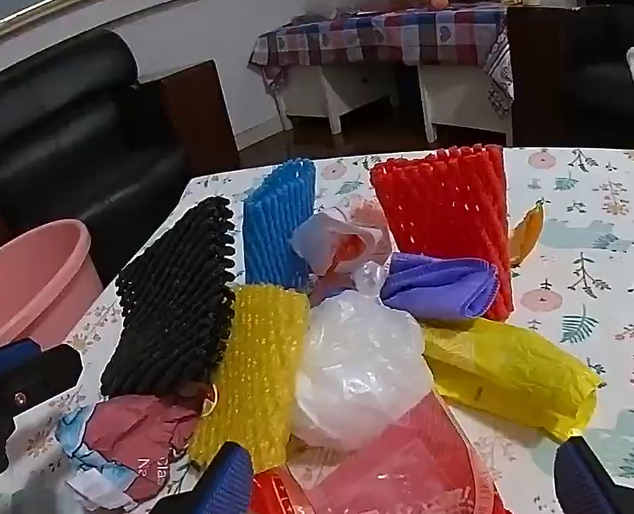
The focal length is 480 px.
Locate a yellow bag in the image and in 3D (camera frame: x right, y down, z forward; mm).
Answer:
[514,378], at (78, 48, 178)

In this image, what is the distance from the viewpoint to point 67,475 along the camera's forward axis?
9.07 inches

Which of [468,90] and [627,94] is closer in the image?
[627,94]

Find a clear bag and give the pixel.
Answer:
(365,378)

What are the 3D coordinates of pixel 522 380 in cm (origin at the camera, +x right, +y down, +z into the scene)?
(8.0, 4.8, 17.5)

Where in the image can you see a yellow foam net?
[255,378]

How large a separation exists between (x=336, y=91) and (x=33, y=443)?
2.157 metres

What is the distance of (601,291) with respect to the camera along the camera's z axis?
24.6 centimetres

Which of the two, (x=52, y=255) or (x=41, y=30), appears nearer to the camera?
(x=52, y=255)

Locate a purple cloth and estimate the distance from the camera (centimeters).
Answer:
[443, 284], 21.5 centimeters

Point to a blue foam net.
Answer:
(278,229)

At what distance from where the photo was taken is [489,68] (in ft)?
4.704

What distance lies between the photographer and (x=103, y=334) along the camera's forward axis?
33.8 cm

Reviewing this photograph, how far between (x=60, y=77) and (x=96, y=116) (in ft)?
0.778

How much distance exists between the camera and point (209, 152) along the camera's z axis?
1.451m

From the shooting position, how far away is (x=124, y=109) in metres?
1.615

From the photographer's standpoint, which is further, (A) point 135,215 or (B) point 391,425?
(A) point 135,215

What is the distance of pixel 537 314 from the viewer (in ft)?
0.804

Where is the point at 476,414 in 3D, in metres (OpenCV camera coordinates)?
(0.071, 0.071, 0.201)

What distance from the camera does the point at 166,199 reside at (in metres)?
1.379

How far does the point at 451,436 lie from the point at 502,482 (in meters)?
0.034

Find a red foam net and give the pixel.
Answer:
(443, 221)

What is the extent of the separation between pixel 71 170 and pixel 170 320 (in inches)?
63.76
